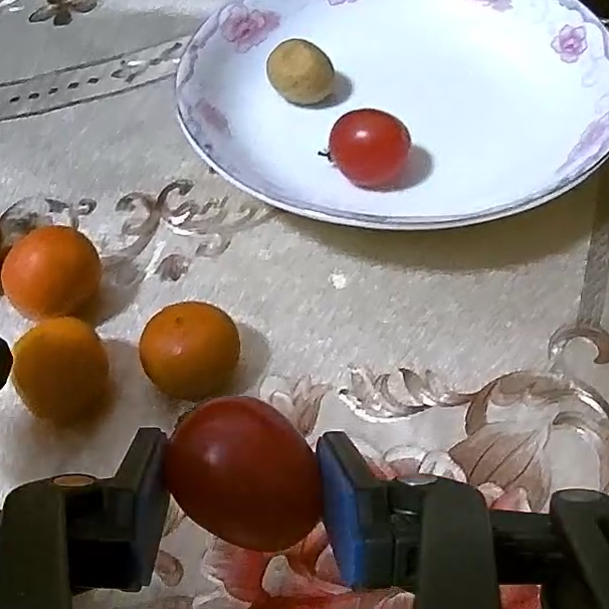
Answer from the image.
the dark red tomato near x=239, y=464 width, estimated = 1.2 inches
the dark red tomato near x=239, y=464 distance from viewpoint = 5.0 inches
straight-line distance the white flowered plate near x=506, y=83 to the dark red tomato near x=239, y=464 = 9.1 inches
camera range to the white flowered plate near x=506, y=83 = 11.6 inches
